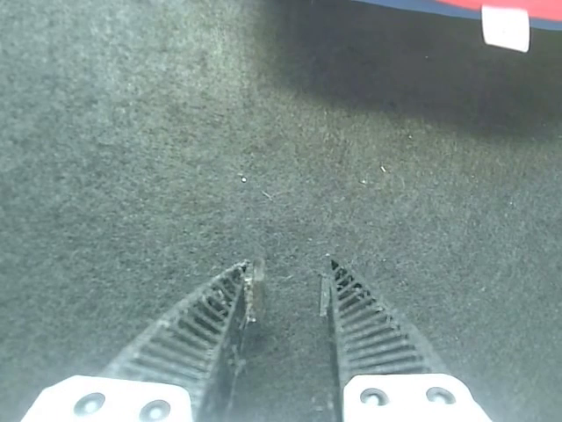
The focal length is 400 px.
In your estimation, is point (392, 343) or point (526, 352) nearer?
point (392, 343)

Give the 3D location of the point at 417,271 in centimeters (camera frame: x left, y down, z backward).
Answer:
(-5.3, 2.4, -15.0)

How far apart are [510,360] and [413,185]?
75 mm

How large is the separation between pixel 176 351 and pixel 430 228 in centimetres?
10.6

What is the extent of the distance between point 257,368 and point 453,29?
0.504ft

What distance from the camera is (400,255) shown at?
15.0cm

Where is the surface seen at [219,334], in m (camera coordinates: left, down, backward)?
(0.014, 0.031, -0.098)

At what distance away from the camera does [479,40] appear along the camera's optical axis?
16.7 centimetres

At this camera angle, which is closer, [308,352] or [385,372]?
[385,372]

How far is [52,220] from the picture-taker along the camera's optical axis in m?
0.131

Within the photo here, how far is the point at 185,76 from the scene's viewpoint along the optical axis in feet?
0.476

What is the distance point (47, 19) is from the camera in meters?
0.140

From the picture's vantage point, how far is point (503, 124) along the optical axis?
165mm

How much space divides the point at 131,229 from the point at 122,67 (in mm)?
58

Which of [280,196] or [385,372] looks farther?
[280,196]

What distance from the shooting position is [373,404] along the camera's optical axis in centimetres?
7.5

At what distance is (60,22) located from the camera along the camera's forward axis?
5.52 inches

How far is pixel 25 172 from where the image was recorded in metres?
0.132

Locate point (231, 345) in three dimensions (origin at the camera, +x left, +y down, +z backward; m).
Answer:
(0.012, 0.036, -0.104)

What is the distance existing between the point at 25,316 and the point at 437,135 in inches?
6.29

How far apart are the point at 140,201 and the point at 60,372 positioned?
0.058m
